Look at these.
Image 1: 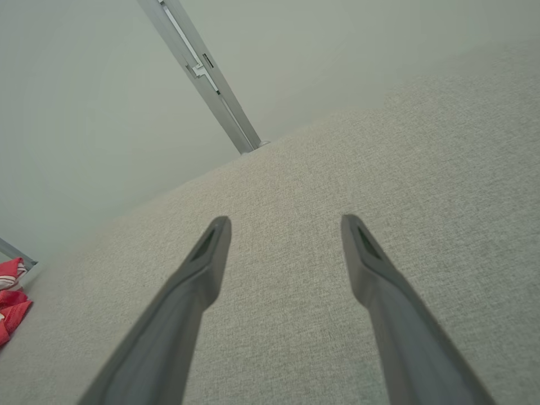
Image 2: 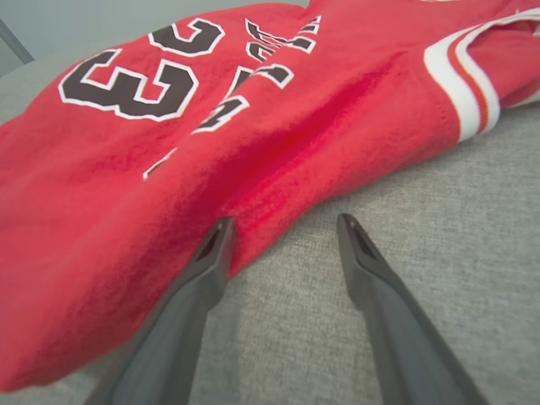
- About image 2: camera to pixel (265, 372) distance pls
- About 8.2cm
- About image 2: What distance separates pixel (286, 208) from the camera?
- About 10.3cm
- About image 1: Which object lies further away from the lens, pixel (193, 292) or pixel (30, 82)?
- Pixel (30, 82)
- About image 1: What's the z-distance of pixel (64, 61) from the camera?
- About 65.6cm
